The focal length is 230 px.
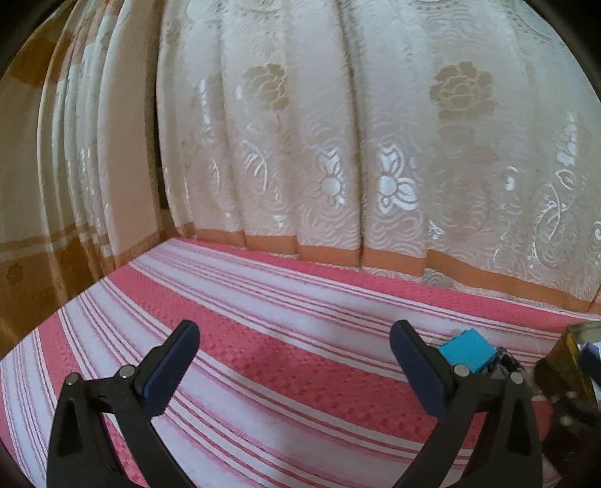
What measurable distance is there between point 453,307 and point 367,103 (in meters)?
0.26

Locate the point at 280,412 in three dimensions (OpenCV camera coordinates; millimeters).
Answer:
(-10, 118, 145)

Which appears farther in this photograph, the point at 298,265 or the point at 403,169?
the point at 298,265

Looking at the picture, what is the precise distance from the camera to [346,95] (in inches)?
8.01

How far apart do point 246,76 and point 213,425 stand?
1.297ft

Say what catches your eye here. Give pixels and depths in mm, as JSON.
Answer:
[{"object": "curtain", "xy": [338, 150], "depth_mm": 243}]

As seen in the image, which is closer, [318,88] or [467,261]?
[318,88]

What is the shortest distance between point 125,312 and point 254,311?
0.18 meters

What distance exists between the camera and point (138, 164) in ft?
1.11

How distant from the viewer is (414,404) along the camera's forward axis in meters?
0.14

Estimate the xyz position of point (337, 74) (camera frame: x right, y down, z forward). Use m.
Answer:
(0.048, -0.203, 0.192)

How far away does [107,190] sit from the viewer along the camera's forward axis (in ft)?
0.94

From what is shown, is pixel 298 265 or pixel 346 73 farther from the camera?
pixel 298 265

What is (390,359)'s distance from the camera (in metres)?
0.18

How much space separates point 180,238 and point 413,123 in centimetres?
45.7

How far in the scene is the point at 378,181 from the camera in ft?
0.79

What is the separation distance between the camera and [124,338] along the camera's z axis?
0.654 ft

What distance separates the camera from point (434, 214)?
0.867 feet
